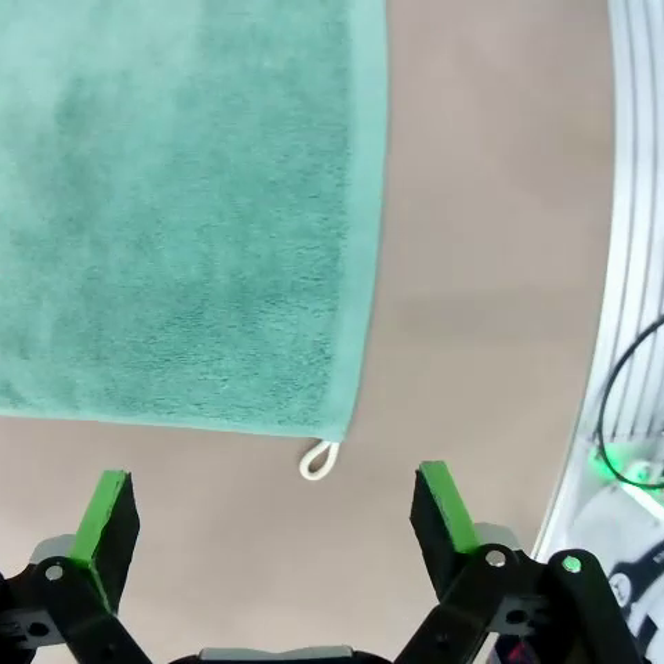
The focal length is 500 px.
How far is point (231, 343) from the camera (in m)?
0.288
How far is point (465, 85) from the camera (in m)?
0.242
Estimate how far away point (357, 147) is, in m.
0.255
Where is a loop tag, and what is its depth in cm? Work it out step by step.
Pixel: (317, 461)
Edges: (302, 477), (338, 442)
Size in pixels = √((338 − 302)² + (477 − 442)²) = 50 px
Real size ≈ 3.3 cm
Depth = focal length × real size ÷ size in pixels = 500 × 3.3 ÷ 50 = 33.0 cm
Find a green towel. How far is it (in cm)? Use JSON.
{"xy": [125, 208], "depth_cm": 26.5}
